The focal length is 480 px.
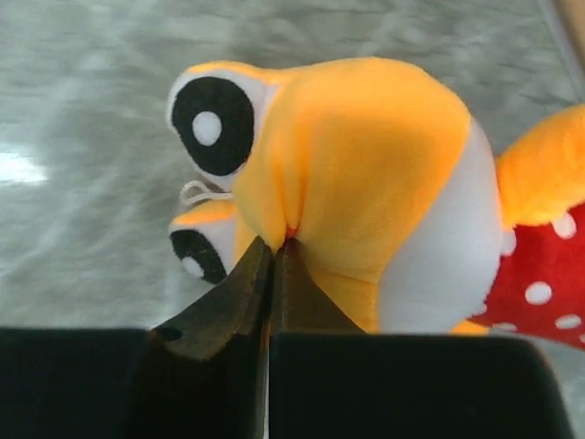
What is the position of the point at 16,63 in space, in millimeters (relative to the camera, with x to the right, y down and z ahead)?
(-97, -55, 162)

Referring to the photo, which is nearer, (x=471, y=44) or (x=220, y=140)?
(x=220, y=140)

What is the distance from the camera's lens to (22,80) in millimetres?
164

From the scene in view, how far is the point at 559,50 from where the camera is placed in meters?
0.214

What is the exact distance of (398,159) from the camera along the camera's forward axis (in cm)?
12.6

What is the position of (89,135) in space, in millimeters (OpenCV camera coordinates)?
(-76, -31, 175)

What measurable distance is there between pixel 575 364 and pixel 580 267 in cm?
16.6

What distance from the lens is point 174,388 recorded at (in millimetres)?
42

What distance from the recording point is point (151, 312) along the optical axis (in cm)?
20.2

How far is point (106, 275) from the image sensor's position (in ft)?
0.630

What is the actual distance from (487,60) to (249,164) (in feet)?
0.441

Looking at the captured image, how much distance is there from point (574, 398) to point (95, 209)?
28.6cm

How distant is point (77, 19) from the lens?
0.162 m

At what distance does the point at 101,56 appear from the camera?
16.8 cm

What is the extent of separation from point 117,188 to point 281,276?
0.336 feet

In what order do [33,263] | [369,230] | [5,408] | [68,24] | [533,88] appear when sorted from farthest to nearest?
[533,88]
[33,263]
[68,24]
[369,230]
[5,408]

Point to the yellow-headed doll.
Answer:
(368, 170)

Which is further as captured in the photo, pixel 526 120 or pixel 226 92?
pixel 526 120
